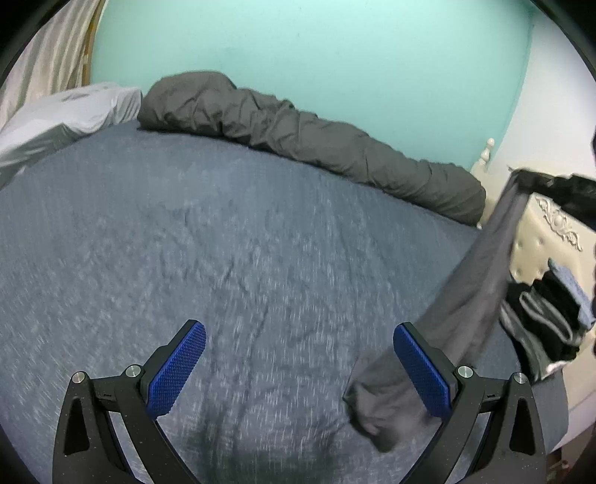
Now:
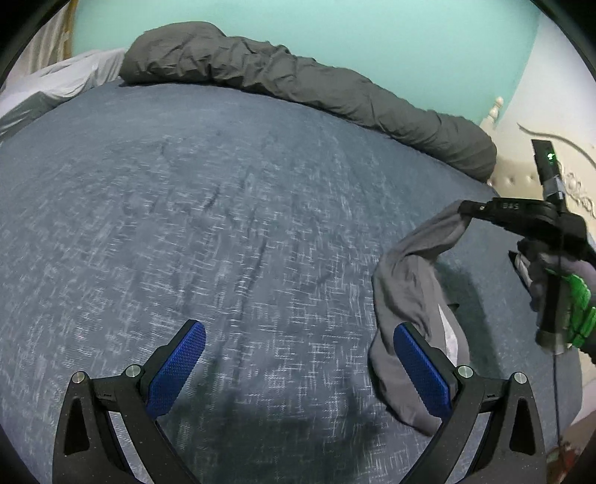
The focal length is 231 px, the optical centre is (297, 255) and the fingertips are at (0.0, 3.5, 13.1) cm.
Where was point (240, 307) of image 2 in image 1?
[249, 352]
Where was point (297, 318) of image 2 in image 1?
[287, 360]
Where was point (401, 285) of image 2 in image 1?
[372, 337]
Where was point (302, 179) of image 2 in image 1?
[297, 249]
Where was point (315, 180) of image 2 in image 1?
[308, 250]
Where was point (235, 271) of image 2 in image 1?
[247, 328]
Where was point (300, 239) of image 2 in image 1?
[292, 304]
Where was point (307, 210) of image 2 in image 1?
[299, 279]
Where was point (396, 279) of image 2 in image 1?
[367, 332]
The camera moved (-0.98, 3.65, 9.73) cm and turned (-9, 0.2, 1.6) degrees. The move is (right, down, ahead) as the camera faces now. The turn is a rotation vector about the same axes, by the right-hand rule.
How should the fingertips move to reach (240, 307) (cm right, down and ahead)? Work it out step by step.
Match in image 1: (249, 352)
Lens distortion: too large to triangulate
Estimated depth ≈ 18.0 cm
Right of the camera ≈ -4.6 cm
Down from the camera ≈ 4.2 cm
Offset = (right, down, depth) − fingertips = (-4.6, 4.2, 18.0) − (0.0, 3.5, 13.1) = (-4.6, 0.7, 4.9) cm
Between the fingers? no
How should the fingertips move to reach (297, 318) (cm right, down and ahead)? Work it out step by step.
Match in image 1: (287, 360)
Lens distortion: small
Without the rotation = (287, 360) rotated by (9, -0.2, -1.6) degrees = (289, 319)
Parallax in x = 289 − 297 = -8 px, too small to triangulate
Estimated depth ≈ 18.9 cm
Right of the camera = (x − centre x) × depth ÷ focal length = (297 − 297) × 18.9 ÷ 231 = 0.0 cm
Down from the camera = (y − centre y) × depth ÷ focal length = (318 − 255) × 18.9 ÷ 231 = 5.2 cm
Offset = (right, down, depth) − fingertips = (0.0, 5.2, 18.9) − (0.0, 3.5, 13.1) = (0.0, 1.7, 5.8) cm
Between the fingers? no
